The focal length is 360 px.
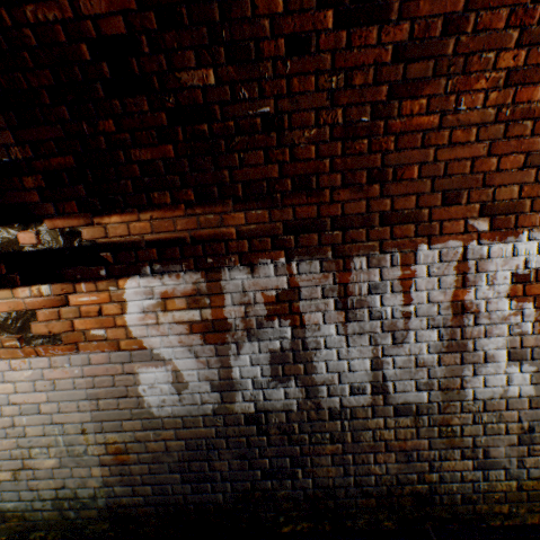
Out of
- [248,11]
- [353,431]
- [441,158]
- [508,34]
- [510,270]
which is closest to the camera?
[248,11]

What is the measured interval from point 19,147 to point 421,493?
366cm

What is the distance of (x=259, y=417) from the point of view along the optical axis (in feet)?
8.74

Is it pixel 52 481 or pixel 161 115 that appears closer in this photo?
pixel 161 115

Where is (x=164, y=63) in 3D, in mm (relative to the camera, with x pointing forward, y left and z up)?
(1918, 568, 1089)

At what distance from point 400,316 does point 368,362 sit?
40 cm

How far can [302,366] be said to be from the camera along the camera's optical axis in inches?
103

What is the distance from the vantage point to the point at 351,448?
269cm

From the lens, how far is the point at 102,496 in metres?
2.75

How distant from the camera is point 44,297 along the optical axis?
2.47 meters

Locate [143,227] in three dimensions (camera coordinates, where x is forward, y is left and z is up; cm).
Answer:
(239, 86, 28)

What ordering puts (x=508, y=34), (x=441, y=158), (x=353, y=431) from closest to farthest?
(x=508, y=34) → (x=441, y=158) → (x=353, y=431)

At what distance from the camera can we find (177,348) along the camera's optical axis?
8.48 ft

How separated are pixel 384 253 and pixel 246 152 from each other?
112 cm

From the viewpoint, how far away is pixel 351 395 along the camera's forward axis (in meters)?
2.64

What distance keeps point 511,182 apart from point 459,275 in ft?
2.11

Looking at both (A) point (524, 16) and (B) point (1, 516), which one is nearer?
(A) point (524, 16)

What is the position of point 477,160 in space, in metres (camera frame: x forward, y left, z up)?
(2.30, -1.25, 0.66)

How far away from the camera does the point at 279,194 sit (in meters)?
2.34

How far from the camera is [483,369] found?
8.56ft

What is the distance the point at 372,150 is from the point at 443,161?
1.46 ft

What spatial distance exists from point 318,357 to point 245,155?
1.47 meters

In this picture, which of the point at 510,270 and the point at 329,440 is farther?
the point at 329,440
